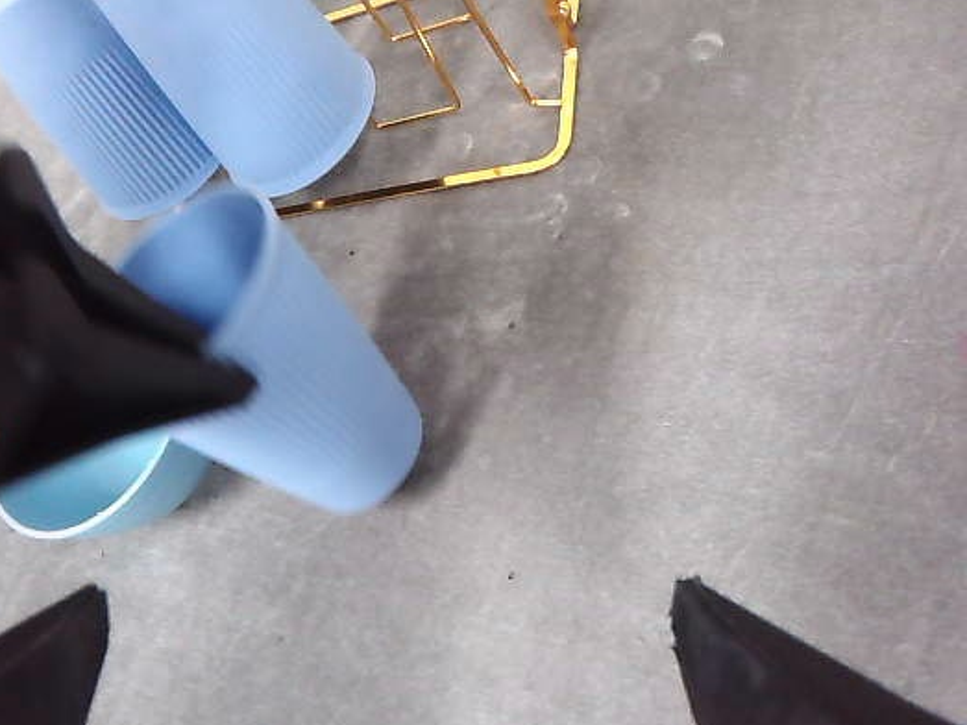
The remaining forward travel before the fingers are even with the cup seen at 328,426 is fifteen centimetres.
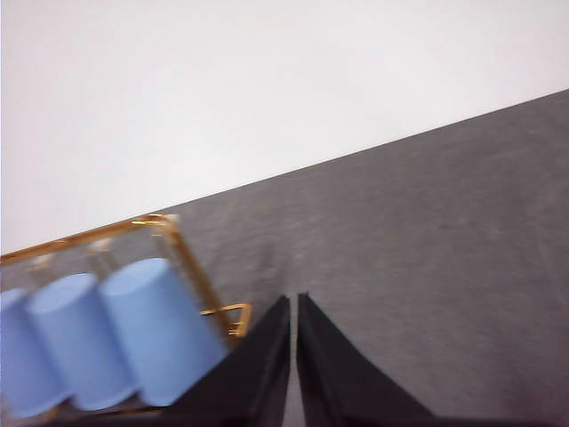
The remaining forward travel before the fingers are even with the cup seen at 171,344 is seventeen centimetres.
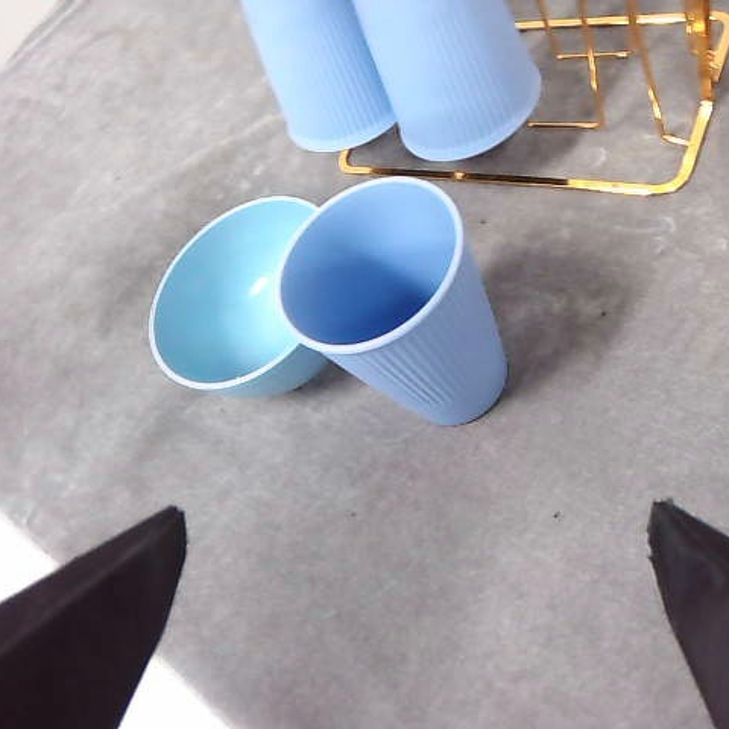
The remaining forward travel before the fingers are even with the cup seen at 380,292 is twenty-one centimetres.
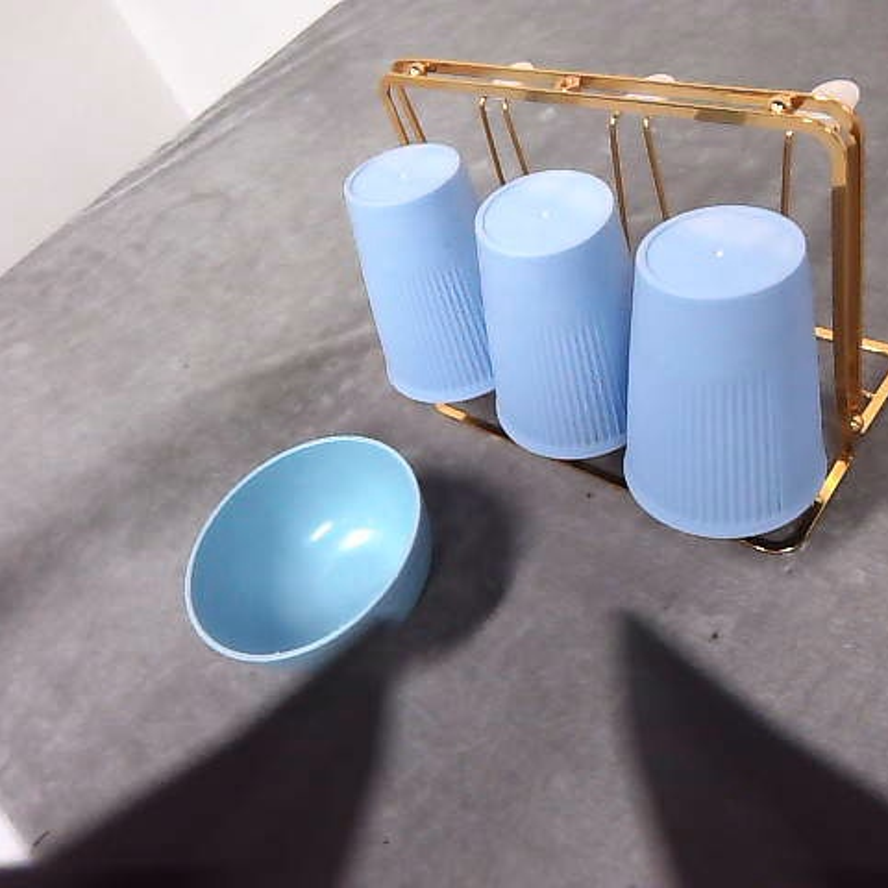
The remaining forward travel before the fingers are even with the bowl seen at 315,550 is twenty-eight centimetres.
